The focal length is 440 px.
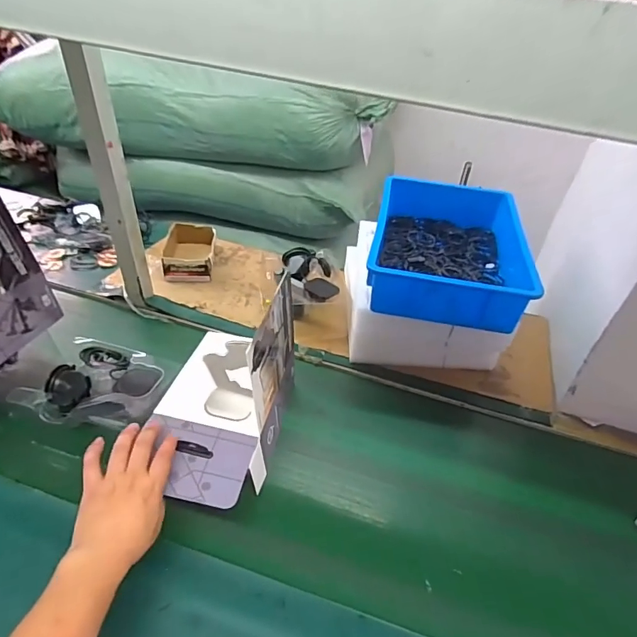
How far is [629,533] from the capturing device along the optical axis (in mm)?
588

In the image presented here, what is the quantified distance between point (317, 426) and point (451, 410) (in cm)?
26.7

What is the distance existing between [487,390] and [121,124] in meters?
1.645

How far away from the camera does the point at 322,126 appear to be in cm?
156.3

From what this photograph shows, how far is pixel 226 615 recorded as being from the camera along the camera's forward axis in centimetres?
46.5

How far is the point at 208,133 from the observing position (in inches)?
67.81

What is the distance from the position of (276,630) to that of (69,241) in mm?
1019

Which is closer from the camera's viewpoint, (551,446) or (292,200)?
(551,446)

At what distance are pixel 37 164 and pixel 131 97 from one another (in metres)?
0.841

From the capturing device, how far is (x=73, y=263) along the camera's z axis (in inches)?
41.31

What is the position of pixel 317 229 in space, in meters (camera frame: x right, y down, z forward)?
(0.001, -0.345, 1.817)

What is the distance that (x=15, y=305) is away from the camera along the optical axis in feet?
2.227

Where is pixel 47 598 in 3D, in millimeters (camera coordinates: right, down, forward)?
(-244, 253, 378)

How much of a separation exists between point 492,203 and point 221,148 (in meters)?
1.112

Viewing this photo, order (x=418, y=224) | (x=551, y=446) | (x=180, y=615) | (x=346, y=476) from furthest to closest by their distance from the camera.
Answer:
(x=418, y=224) > (x=551, y=446) > (x=346, y=476) > (x=180, y=615)

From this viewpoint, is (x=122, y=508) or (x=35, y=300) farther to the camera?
(x=35, y=300)

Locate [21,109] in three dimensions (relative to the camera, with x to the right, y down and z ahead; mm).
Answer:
(-1235, -857, 2011)

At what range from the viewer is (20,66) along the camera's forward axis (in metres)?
1.929

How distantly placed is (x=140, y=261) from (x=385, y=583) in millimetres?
718

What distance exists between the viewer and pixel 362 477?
677mm

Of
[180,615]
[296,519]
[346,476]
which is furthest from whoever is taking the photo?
[346,476]

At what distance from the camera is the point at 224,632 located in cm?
45.0

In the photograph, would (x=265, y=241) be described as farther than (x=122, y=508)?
Yes
